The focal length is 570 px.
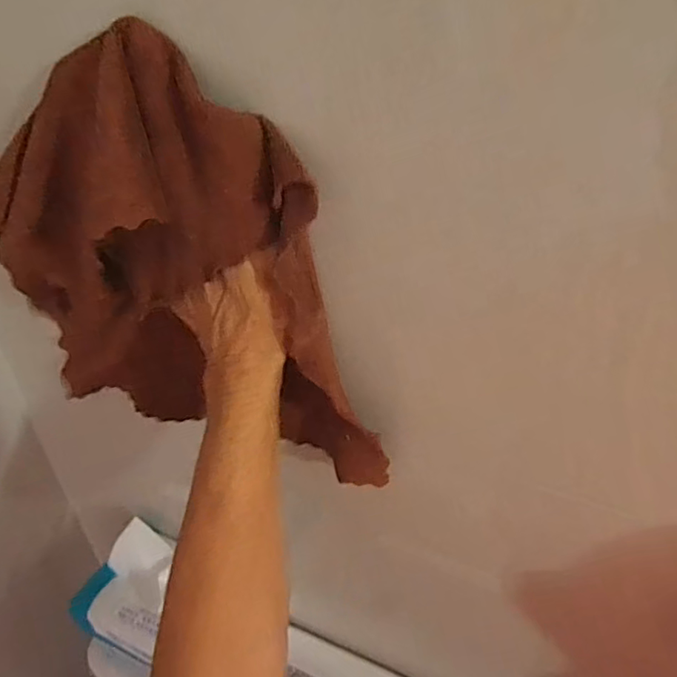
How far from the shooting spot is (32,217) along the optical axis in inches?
11.73

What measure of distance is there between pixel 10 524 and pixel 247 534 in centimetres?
36.3

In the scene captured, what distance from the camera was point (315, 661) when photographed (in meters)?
0.468

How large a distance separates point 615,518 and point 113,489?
19.25 inches

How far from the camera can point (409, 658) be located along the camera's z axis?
1.587 feet

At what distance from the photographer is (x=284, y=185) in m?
0.241

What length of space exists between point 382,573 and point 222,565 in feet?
0.940

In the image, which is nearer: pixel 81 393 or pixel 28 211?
pixel 28 211

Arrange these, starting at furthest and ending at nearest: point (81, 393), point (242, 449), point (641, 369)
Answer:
point (641, 369), point (81, 393), point (242, 449)

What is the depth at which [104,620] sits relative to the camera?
1.513 feet

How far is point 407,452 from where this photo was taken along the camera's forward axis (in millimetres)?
544

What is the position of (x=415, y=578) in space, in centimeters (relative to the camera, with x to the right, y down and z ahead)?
(7.0, 21.9, 51.3)

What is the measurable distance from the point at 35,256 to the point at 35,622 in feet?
1.500

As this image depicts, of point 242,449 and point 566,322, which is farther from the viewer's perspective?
point 566,322

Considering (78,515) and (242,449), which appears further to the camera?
(78,515)

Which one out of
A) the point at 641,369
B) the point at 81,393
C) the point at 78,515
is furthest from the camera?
the point at 78,515

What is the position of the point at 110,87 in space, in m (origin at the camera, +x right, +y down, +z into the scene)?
(-0.094, -0.103, 0.239)

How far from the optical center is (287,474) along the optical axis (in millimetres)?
518

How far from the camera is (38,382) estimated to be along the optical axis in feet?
1.636

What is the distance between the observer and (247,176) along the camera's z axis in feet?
0.805

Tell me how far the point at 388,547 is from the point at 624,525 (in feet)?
0.667

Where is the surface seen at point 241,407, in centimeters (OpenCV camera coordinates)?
(-4.6, 3.3, 27.0)
